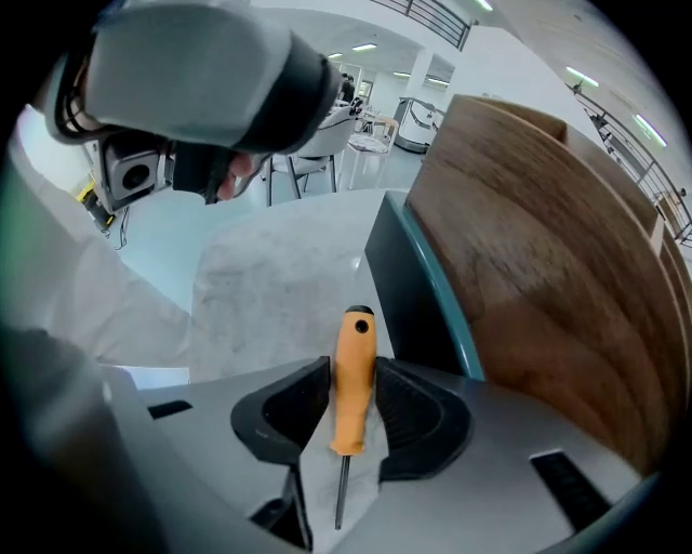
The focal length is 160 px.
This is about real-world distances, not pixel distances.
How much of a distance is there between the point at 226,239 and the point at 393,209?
0.527 feet

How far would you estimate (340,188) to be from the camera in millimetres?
1571

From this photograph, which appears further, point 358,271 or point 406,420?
point 358,271

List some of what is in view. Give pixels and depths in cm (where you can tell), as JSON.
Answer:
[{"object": "container", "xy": [541, 282]}, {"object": "orange-handled screwdriver", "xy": [354, 358], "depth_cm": 9.9}]

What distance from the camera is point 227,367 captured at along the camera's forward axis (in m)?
0.092

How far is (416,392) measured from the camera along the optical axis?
64mm

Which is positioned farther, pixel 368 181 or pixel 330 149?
pixel 368 181

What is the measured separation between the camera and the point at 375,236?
0.441 feet

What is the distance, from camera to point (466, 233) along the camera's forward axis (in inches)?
2.44

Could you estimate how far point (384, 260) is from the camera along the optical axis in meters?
0.123

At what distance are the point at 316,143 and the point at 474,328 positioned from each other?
3.042 feet

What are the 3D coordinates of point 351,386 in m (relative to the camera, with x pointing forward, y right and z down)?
(0.091, 0.001, 0.068)

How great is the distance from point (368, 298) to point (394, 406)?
0.083 m

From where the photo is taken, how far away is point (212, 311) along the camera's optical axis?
108 millimetres

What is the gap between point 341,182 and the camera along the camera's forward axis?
1635 mm

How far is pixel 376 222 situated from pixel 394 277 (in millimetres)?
50

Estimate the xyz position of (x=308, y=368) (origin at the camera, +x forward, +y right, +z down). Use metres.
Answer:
(0.088, -0.025, 0.054)

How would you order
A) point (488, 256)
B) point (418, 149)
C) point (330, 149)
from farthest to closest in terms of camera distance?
point (418, 149)
point (330, 149)
point (488, 256)
